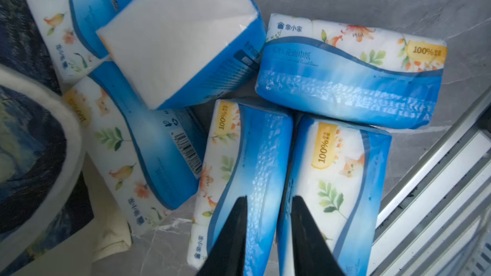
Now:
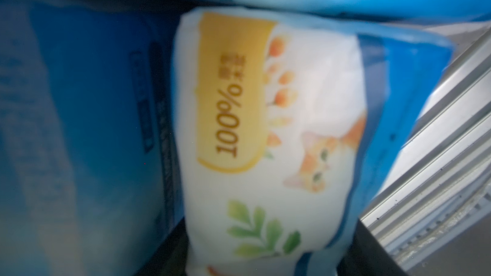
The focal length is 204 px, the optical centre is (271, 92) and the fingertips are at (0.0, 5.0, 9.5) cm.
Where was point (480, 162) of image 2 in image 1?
[470, 225]
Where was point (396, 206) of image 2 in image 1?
[413, 257]
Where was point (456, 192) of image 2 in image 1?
[458, 249]
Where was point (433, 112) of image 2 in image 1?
[426, 180]
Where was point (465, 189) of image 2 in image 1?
[465, 248]
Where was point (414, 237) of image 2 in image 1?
out of view
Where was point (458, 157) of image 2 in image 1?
[452, 217]
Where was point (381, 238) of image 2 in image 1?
out of view
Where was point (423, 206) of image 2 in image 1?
[436, 261]
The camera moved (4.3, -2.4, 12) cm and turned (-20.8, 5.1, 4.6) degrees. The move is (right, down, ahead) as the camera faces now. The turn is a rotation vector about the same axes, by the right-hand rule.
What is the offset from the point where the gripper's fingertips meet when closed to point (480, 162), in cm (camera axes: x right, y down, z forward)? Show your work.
In image 1: (470, 225)
Lens distortion: small
Corrected for the turn = (470, 225) rotated by (20.8, -5.1, -4.6) degrees = (421, 119)
Parallax in x = 421 − 480 = -59 px
Pixels from centre = 421 − 271 = 150 px
Depth = (focal length × move right − pixels from centre × move ahead) ÷ parallax = (204 × 4.3 − 150 × 12) ÷ (-59) = (877.2 − 1800) ÷ (-59) = -922.8 ÷ (-59) = 15.6 cm
Right of the camera ≈ 16.1 cm
Down from the camera ≈ 5.1 cm
Offset = (right, down, depth) − fingertips = (16.1, 5.1, 15.6) − (0.0, 5.0, 9.5) = (16.1, 0.1, 6.1) cm
Would closing now pinch that exact spot? no
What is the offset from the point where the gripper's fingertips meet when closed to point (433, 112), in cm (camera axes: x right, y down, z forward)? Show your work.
In image 1: (426, 180)
Lens distortion: small
Corrected for the turn = (426, 180) rotated by (20.8, -5.1, -4.6) degrees = (393, 88)
Parallax in x = 393 − 433 = -40 px
Pixels from centre = 393 − 271 = 122 px
Depth = (focal length × move right − pixels from centre × move ahead) ÷ parallax = (204 × 4.3 − 122 × 12) ÷ (-40) = (877.2 − 1464) ÷ (-40) = -586.8 ÷ (-40) = 14.7 cm
Right of the camera ≈ 11.8 cm
Down from the camera ≈ 1.3 cm
Offset = (right, down, depth) − fingertips = (11.8, 1.3, 14.7) − (0.0, 5.0, 9.5) = (11.8, -3.7, 5.2) cm
Would closing now pinch that exact spot? no
